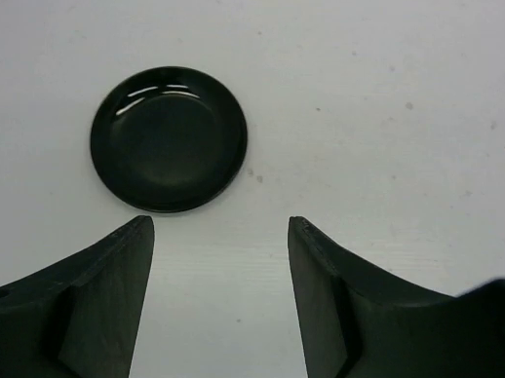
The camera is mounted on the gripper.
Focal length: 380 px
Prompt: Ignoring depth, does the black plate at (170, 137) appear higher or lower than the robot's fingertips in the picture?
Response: higher

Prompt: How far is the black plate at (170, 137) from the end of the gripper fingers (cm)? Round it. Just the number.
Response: 24

